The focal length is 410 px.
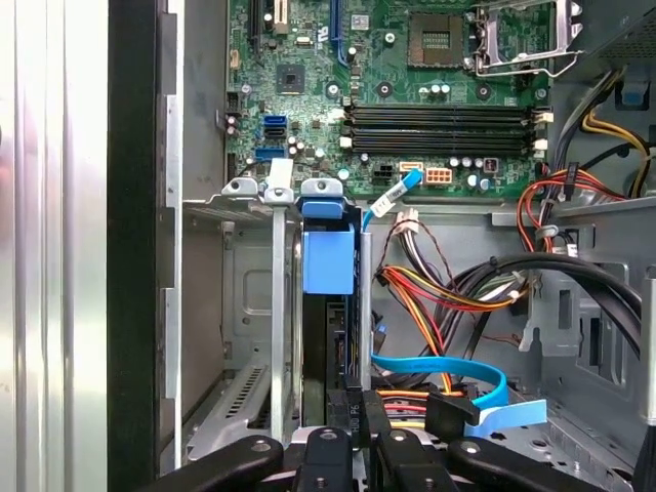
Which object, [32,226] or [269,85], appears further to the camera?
[32,226]

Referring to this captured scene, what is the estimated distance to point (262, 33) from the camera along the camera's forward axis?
30.6 cm

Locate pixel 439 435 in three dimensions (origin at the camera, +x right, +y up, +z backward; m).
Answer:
(0.035, -0.057, -0.126)

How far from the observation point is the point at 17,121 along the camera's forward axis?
327 mm

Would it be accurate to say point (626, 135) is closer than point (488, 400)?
No

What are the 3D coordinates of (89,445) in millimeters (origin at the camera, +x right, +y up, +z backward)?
(-198, -161, -333)

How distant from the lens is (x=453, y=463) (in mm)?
102

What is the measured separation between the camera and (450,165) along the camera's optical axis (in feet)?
0.982

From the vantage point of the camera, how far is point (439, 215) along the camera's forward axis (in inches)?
12.50

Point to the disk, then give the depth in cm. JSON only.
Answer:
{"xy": [328, 269], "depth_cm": 16.9}

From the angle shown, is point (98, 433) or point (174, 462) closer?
point (174, 462)

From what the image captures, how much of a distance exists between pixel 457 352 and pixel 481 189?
129mm

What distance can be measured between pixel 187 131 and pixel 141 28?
0.292 ft

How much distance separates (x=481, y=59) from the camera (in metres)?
0.301

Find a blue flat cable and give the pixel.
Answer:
(451, 367)

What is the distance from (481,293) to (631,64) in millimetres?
194

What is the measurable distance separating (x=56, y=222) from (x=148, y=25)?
0.242 m

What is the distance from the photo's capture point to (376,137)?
0.302 meters

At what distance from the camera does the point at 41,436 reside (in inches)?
13.09
